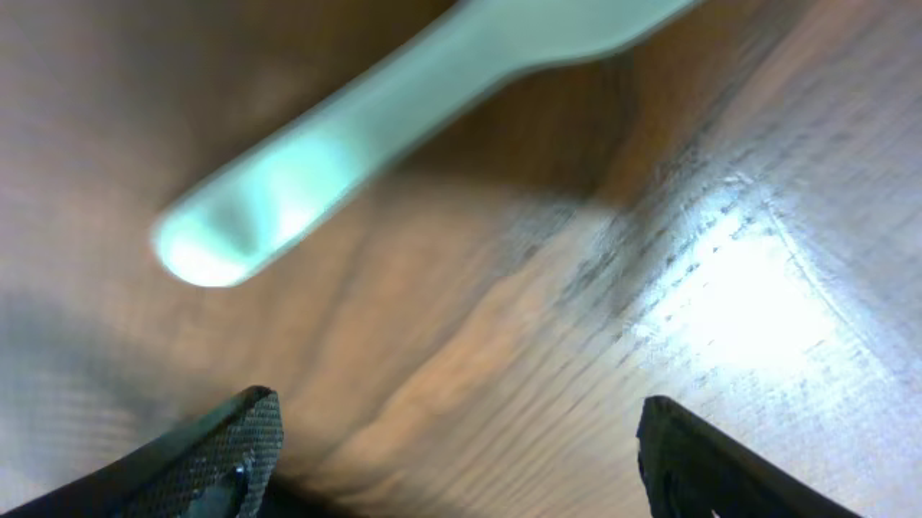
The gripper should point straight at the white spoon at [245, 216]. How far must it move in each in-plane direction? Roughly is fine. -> left: 53 mm; up: 32 mm
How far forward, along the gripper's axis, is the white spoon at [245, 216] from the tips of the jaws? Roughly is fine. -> 37 mm
